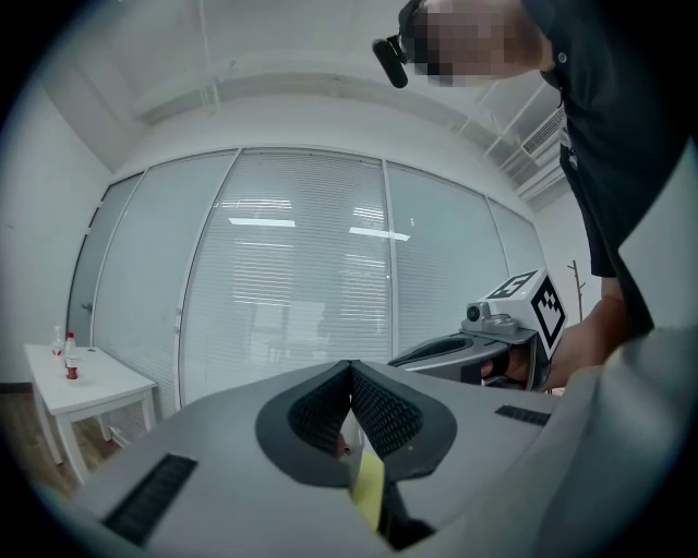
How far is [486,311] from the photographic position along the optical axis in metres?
0.16

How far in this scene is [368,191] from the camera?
3.188 feet

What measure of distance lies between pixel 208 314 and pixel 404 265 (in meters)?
1.03

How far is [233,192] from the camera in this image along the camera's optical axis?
82.1 centimetres

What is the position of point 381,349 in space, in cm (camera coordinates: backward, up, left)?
(-74.5, -32.5, -14.6)

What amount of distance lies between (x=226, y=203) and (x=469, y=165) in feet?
7.41

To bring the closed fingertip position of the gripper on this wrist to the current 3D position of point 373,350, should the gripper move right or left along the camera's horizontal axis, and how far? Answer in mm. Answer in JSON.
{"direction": "right", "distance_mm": 100}

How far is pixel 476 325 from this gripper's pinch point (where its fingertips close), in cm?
15.7

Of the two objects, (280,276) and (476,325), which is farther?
(280,276)

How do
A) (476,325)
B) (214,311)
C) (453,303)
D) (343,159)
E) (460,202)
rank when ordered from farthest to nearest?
(460,202) → (343,159) → (453,303) → (214,311) → (476,325)

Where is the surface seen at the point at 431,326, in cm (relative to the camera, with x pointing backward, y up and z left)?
(-81.4, -24.3, -43.1)

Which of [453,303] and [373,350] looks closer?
[373,350]

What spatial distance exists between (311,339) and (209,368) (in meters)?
0.53

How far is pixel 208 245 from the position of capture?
723 millimetres

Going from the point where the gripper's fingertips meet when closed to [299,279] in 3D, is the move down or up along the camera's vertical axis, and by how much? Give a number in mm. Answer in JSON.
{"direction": "up", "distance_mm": 60}

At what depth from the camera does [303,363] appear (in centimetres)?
67.6

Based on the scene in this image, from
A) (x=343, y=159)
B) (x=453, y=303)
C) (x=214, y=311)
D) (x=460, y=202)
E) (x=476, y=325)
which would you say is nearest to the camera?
(x=476, y=325)

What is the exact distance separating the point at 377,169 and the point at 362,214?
0.45 metres

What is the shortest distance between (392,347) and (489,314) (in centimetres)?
65.3

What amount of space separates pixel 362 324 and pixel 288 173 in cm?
101.4

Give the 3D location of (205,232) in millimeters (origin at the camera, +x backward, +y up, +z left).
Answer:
(-733, 272, 812)

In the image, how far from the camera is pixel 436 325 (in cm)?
82.1

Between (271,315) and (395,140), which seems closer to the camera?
(271,315)

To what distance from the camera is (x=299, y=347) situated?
69.2 centimetres

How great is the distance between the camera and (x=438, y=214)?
103.2cm

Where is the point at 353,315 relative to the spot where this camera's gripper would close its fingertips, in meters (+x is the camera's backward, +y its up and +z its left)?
(-0.656, -0.110, -0.008)

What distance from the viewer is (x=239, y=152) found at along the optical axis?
2.903 feet
